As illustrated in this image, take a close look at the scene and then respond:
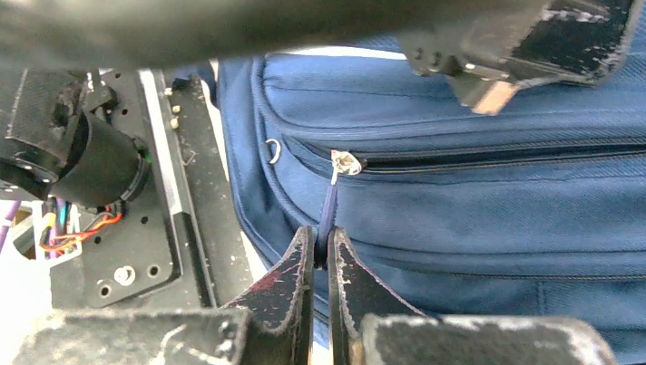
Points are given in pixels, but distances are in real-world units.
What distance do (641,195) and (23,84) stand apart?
0.905ft

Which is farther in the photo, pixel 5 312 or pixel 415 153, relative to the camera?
pixel 5 312

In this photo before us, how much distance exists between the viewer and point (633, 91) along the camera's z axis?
5.50 inches

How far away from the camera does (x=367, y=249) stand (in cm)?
16.8

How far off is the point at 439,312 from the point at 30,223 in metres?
0.336

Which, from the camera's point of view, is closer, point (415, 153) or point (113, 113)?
point (415, 153)

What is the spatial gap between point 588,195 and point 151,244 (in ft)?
0.887

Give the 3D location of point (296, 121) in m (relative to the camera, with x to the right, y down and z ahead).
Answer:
(-0.011, -0.026, 0.170)

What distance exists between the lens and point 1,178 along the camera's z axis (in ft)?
0.668

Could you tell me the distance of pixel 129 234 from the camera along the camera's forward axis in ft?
0.969

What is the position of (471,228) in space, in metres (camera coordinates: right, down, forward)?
(0.059, 0.018, 0.154)

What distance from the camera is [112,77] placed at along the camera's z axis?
1.147ft

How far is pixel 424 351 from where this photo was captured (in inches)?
1.26

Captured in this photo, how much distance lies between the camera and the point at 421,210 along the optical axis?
0.528ft

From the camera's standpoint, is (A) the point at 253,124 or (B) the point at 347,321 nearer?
(B) the point at 347,321

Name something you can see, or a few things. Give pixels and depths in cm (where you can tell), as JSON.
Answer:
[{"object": "blue zipper pull cord", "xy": [328, 205]}, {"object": "silver slider", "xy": [346, 164], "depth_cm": 16.0}]

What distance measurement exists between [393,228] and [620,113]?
0.093m

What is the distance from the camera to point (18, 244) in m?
0.325
